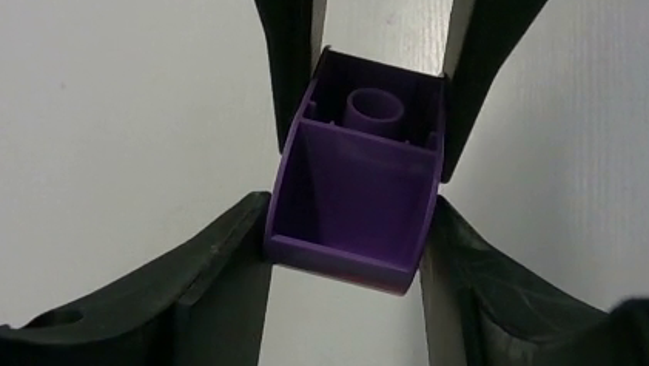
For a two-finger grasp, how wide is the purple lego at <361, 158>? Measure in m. The width across the purple lego at <361, 158> works out to 0.032 meters.
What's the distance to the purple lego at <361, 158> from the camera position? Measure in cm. Relative to the camera, the purple lego at <361, 158> sits at a depth of 12.6 centimeters.
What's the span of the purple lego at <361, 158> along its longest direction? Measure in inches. The longest measurement of the purple lego at <361, 158> is around 2.1 inches.
